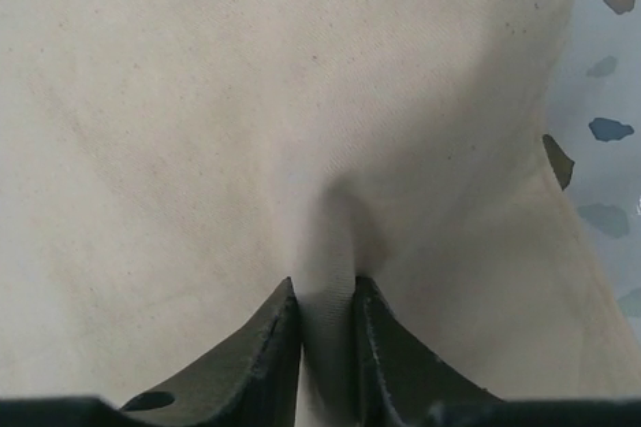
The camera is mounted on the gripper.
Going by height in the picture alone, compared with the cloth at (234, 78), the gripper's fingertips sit lower.
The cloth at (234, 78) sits 61 mm from the gripper's fingertips.
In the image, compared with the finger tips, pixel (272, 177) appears higher.
